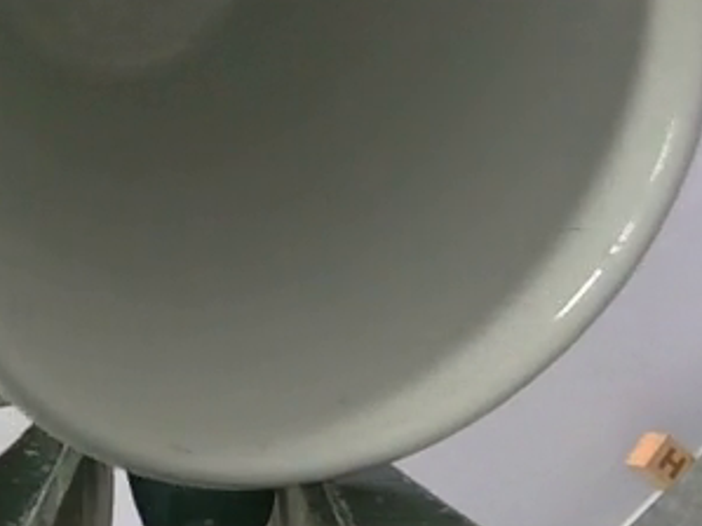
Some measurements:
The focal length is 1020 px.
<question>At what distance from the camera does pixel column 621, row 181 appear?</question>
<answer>approx. 96 millimetres</answer>
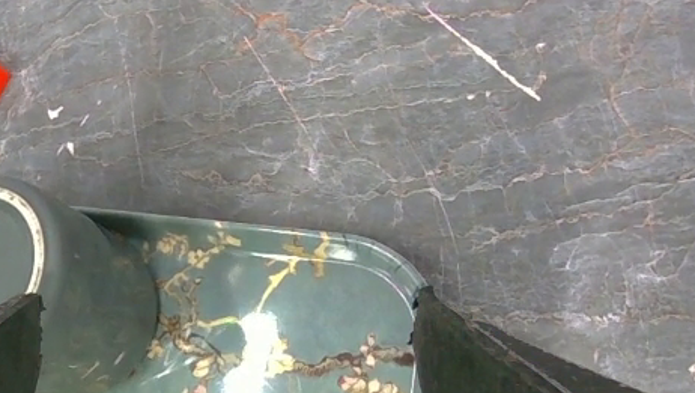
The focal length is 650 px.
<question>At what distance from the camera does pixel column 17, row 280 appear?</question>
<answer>approx. 228 millimetres</answer>
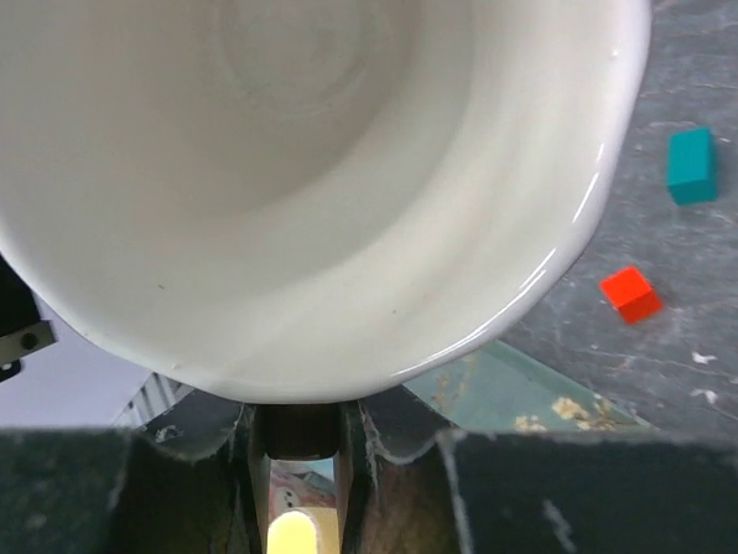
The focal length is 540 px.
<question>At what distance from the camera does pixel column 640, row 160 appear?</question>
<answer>approx. 462 millimetres</answer>
